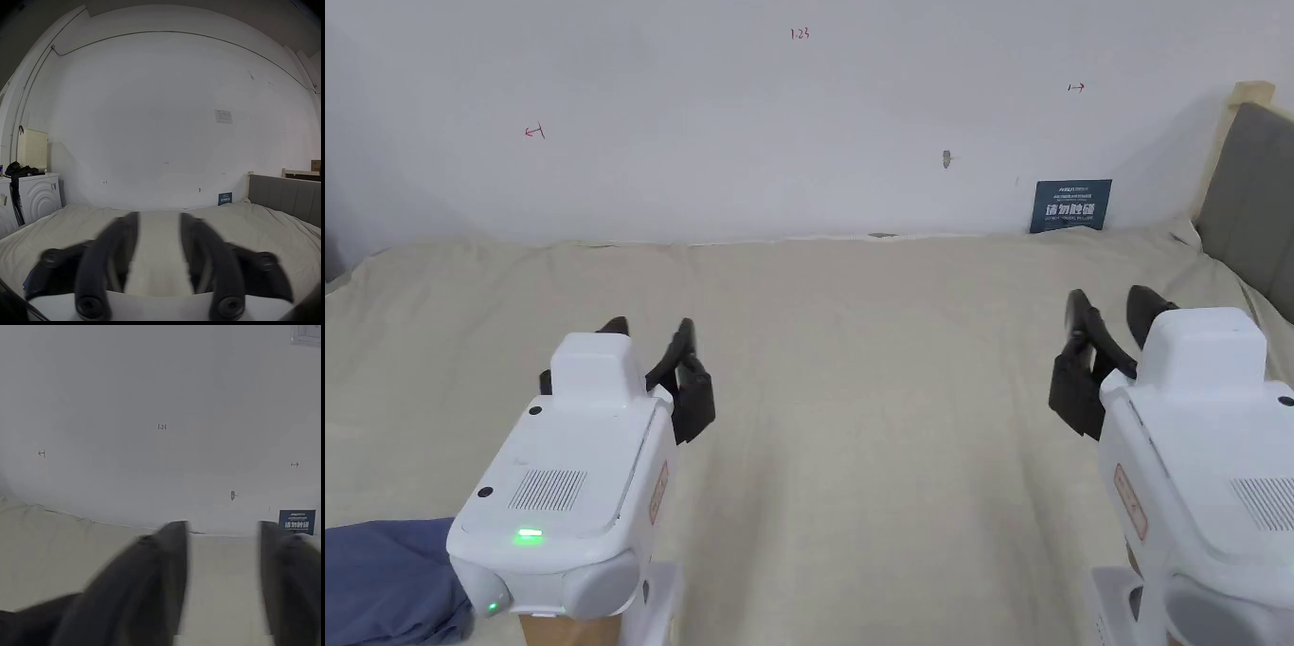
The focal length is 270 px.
point (x=50, y=535) distance from lens: 42in
nearest to cam (point (x=270, y=371)|point (x=51, y=417)): point (x=270, y=371)
point (x=234, y=433) camera range: 45in
point (x=169, y=343) depth value: 44in
